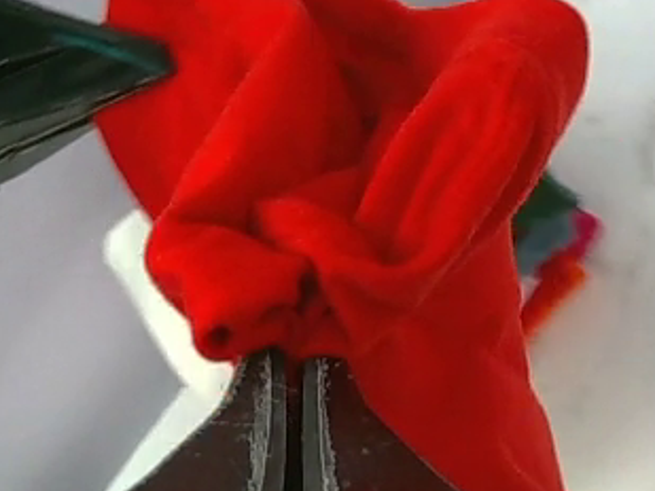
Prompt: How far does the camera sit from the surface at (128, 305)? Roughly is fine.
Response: Somewhere near 72 cm.

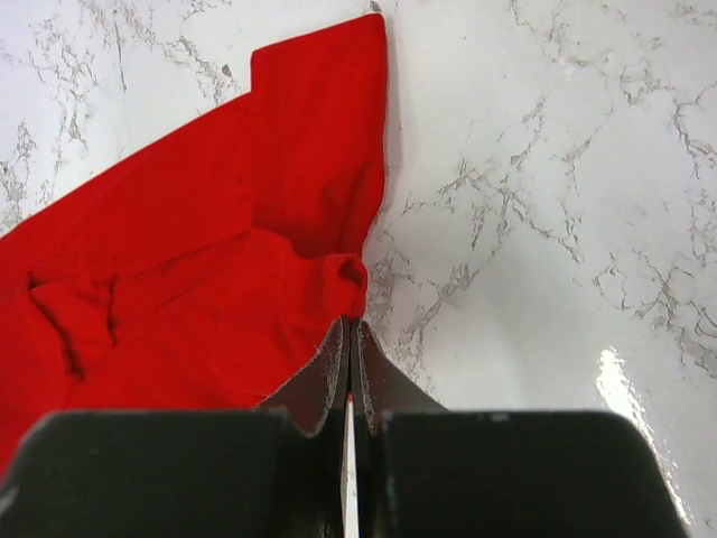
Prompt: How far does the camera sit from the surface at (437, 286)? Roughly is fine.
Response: Somewhere near 25 cm.

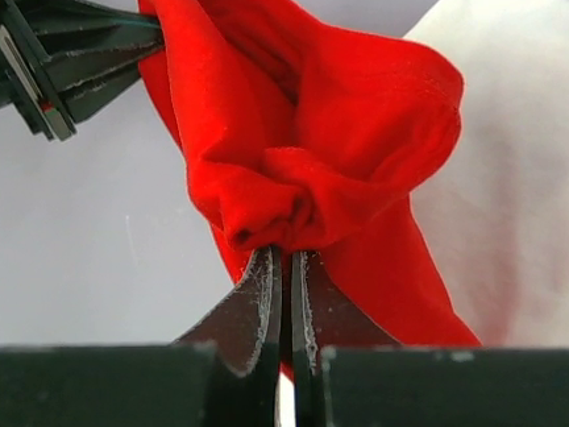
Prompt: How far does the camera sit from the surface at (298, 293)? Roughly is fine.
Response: Somewhere near 10 cm.

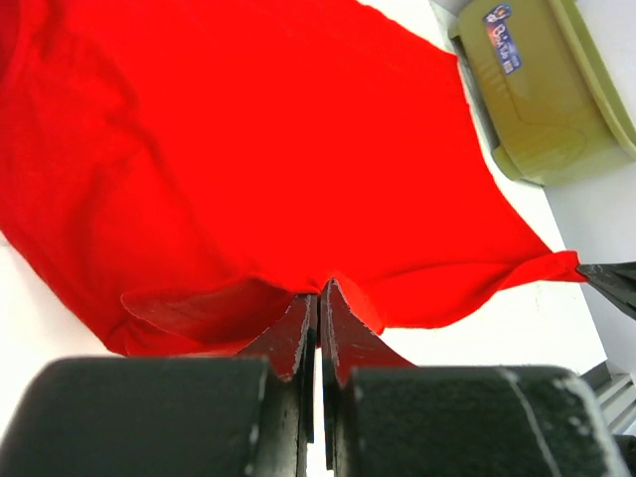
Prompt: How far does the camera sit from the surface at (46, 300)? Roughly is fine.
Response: Somewhere near 21 cm.

